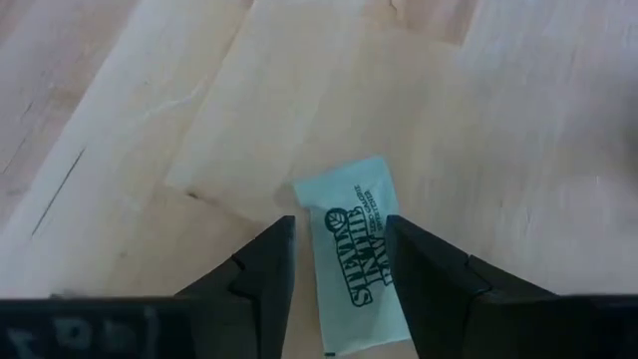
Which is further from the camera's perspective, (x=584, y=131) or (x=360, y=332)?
(x=584, y=131)

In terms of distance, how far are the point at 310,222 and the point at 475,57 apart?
9.0 centimetres

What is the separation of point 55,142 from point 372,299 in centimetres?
12.8

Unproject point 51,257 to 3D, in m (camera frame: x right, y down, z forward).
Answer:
(-0.092, 0.028, 0.111)

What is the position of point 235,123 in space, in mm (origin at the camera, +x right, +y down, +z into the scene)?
(-30, -20, 121)

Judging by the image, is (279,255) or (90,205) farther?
(90,205)

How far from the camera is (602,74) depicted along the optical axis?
122 mm

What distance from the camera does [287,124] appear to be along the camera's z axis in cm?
12.0

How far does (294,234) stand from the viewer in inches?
4.07

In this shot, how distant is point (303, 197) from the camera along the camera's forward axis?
0.366ft

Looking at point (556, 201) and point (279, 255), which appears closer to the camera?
point (279, 255)

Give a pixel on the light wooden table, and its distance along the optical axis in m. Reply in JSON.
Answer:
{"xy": [150, 110], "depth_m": 0.123}

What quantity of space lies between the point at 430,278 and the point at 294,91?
0.08 metres

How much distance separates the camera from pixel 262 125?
0.395ft

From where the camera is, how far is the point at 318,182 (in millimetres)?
113

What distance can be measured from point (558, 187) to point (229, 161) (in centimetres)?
11.6

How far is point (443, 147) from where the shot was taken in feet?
0.38

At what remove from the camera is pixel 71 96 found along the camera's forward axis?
12.5 cm
